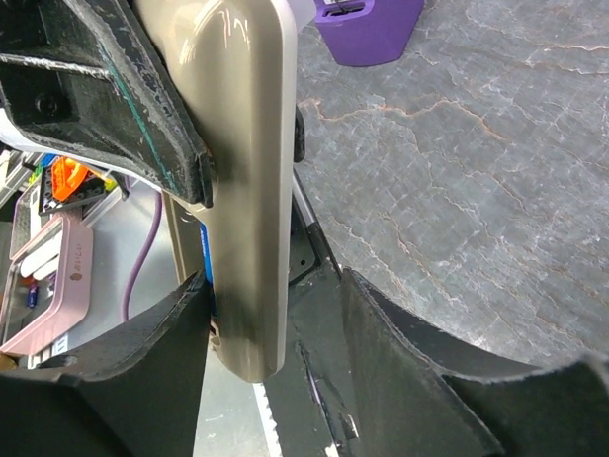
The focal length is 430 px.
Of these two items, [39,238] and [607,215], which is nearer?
[607,215]

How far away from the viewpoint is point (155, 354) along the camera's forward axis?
7.9cm

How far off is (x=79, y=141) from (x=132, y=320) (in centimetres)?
5.5

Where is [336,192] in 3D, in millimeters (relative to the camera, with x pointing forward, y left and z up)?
(458, -33, 38)

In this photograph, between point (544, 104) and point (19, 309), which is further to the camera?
point (19, 309)

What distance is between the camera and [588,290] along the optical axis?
29.7 centimetres

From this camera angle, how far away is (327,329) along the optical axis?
39.7cm

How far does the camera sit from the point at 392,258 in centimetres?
39.0

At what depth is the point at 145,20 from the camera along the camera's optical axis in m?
0.094

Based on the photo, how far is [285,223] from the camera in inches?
4.45

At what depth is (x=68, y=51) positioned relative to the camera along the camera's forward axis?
0.111m

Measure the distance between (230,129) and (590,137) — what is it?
33.8cm

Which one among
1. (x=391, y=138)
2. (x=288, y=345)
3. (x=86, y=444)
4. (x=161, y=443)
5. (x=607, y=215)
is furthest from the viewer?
(x=391, y=138)

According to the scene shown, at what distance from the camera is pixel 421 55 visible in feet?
1.508

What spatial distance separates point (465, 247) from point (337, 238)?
125mm

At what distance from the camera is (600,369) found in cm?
3.5

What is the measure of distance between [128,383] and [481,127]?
39.0 centimetres

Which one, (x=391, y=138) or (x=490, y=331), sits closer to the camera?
(x=490, y=331)

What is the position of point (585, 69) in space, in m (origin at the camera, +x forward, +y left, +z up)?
(0.355, -0.226, 0.128)

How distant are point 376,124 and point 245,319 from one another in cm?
37.1

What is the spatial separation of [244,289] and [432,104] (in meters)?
0.366

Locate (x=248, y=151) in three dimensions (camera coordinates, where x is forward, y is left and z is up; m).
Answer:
(0.095, 0.013, 0.017)

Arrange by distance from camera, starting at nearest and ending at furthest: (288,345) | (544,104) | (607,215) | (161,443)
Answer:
(161,443) → (607,215) → (544,104) → (288,345)
